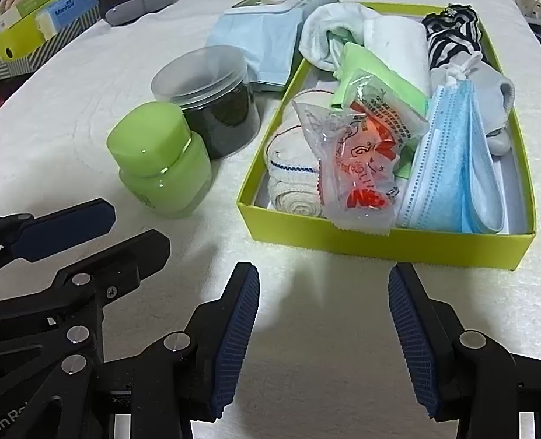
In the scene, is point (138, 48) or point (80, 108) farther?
point (138, 48)

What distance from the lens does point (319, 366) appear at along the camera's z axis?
159mm

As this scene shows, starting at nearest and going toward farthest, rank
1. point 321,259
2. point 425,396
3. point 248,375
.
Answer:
point 425,396 → point 248,375 → point 321,259

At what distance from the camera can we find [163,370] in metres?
0.074

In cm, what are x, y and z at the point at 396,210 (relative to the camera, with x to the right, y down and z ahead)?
(5.6, -0.4, 15.4)

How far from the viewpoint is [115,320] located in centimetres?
19.5

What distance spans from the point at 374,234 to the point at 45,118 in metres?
0.415

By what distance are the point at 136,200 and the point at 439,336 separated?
0.226m

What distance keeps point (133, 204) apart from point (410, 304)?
21.2cm

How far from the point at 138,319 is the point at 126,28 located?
20.50 inches

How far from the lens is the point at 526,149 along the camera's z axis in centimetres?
20.4

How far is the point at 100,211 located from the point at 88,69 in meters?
0.382

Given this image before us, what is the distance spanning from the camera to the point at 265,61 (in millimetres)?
258

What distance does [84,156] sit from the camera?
30.2cm

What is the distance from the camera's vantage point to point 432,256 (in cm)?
16.6

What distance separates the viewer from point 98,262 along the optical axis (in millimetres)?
121

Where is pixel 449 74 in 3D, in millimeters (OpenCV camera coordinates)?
(97, -79, 168)

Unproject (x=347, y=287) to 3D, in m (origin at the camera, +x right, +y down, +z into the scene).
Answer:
(0.039, 0.035, 0.180)

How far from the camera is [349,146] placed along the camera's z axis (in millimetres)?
161

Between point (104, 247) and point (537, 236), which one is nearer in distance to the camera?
point (537, 236)

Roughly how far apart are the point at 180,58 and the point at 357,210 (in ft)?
0.613

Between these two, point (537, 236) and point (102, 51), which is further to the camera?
point (102, 51)

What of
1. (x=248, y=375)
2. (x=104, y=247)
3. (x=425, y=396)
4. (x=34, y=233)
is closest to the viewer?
(x=425, y=396)
